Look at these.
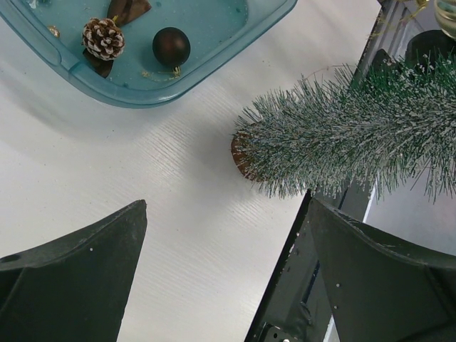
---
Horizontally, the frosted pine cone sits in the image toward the left.
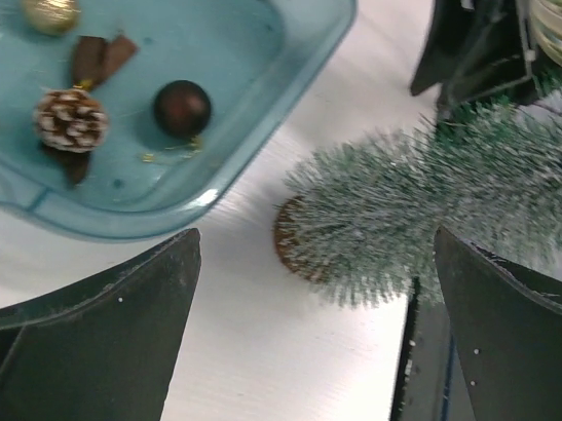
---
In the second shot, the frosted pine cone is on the left.
